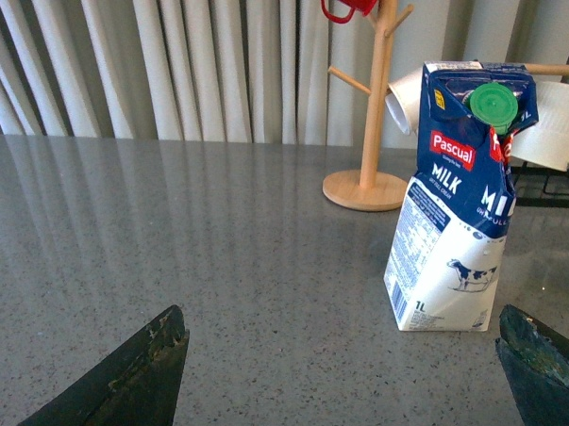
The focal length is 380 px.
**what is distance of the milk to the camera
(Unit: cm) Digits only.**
24.8

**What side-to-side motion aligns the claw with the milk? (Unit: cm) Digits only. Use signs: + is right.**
+9.6

